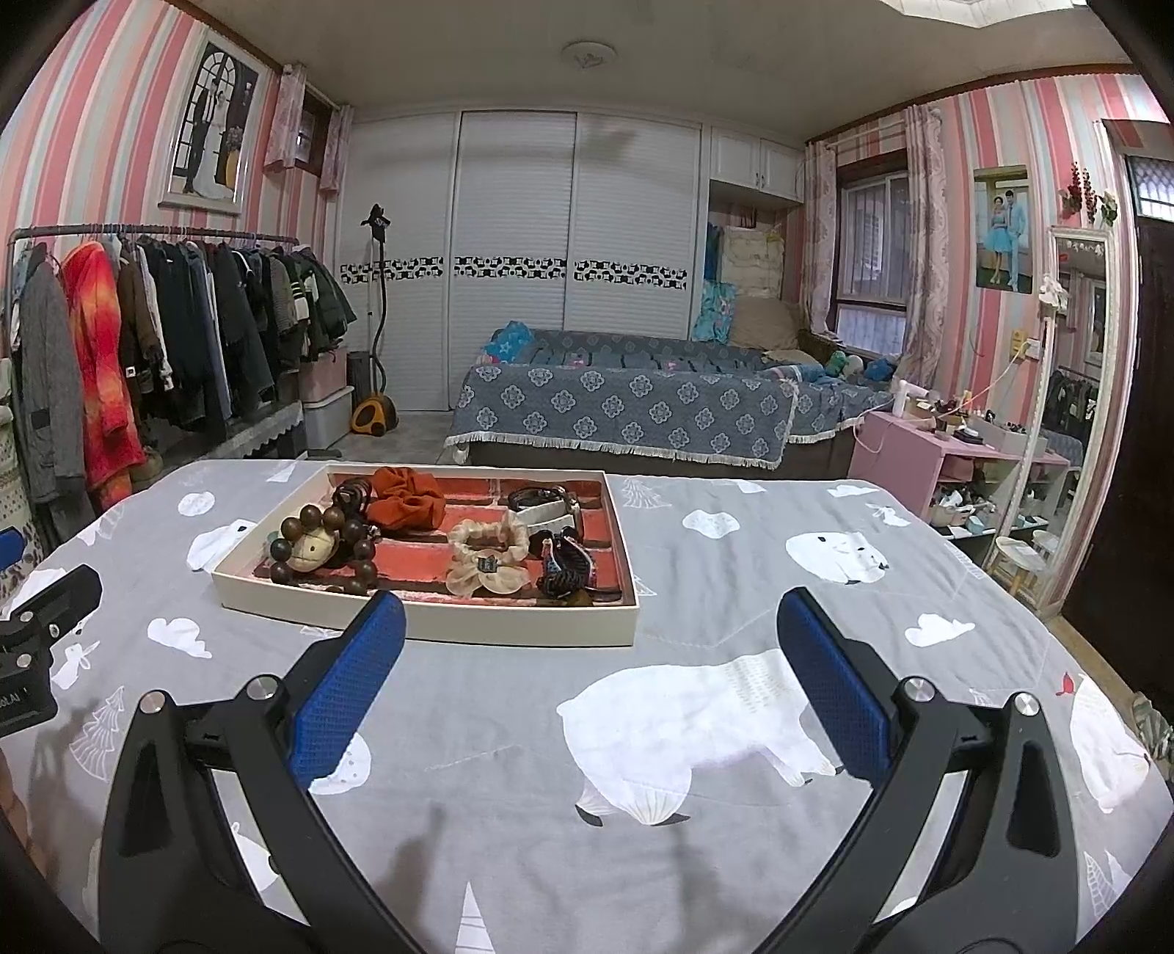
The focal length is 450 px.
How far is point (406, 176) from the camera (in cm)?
287.9
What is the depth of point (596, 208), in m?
3.132
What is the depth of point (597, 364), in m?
2.796
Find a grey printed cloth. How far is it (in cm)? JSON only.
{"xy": [499, 793], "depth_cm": 17.9}
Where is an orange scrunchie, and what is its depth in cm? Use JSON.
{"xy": [409, 501], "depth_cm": 40.8}
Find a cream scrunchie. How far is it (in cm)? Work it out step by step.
Position in the image: (499, 571)
Endpoints: (453, 554), (529, 551)
Size in pixels = sqrt((529 - 453)^2 + (554 - 551)^2) = 76 px
Physical size ≈ 6.1 cm
Distance = focal length * physical size / size in pixels = 450 * 6.1 / 76 = 36.1 cm
